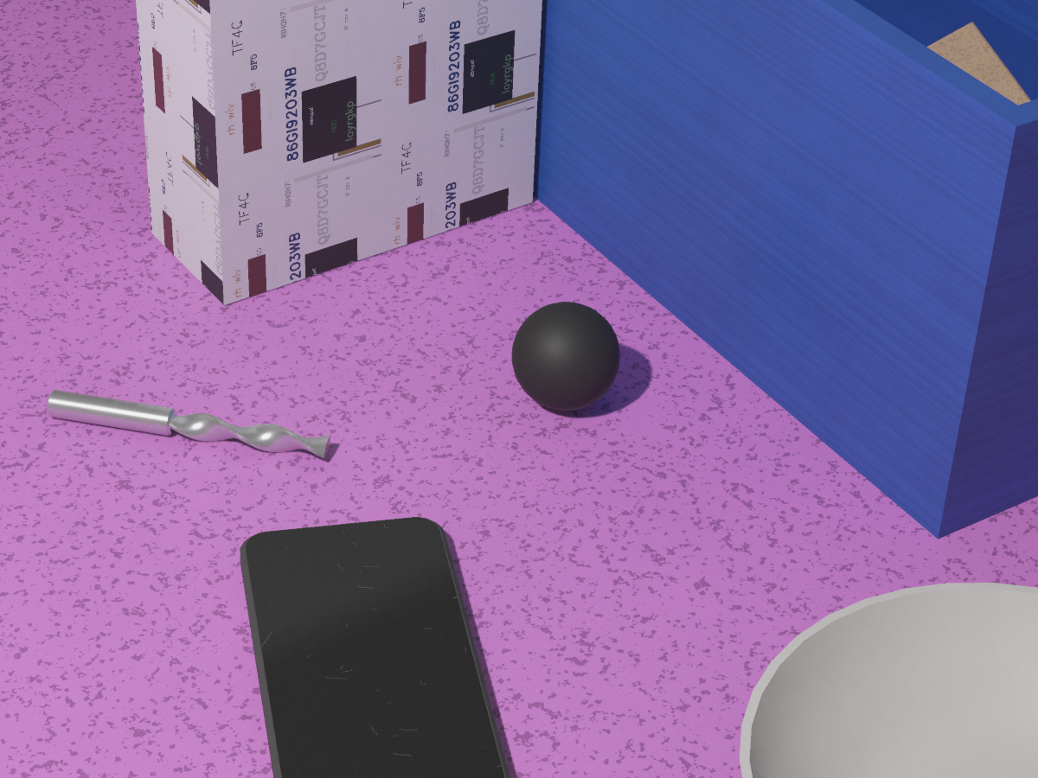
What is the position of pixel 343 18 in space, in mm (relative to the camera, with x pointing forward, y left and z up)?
(891, 67, 142)

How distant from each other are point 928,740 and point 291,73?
352mm

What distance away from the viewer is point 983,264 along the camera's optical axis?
0.764m

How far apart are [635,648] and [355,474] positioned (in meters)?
0.133

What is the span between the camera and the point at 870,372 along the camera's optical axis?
83.6cm

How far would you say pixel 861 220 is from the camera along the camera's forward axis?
2.670 feet

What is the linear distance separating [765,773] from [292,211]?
0.338 m

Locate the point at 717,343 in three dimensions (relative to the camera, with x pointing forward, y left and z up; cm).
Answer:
(91.8, -7.8, 1.8)

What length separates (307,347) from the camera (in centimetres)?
91.2

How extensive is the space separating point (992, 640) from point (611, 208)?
0.278m

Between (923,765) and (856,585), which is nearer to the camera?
(923,765)

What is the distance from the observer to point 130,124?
3.427 feet

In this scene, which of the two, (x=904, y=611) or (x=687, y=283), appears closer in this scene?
(x=904, y=611)

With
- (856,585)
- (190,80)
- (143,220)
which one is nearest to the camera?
(856,585)

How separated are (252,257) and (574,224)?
14.4 cm

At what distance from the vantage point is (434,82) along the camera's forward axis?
93.5cm

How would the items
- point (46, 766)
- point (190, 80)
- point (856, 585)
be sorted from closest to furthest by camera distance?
1. point (46, 766)
2. point (856, 585)
3. point (190, 80)

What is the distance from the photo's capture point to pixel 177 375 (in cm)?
89.4

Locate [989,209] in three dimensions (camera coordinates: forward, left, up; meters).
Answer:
(0.754, -0.153, 0.058)

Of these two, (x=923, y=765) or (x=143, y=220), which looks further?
(x=143, y=220)

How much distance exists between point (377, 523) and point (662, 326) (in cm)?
17.5

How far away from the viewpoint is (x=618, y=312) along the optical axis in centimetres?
94.0

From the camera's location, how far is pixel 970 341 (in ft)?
2.568
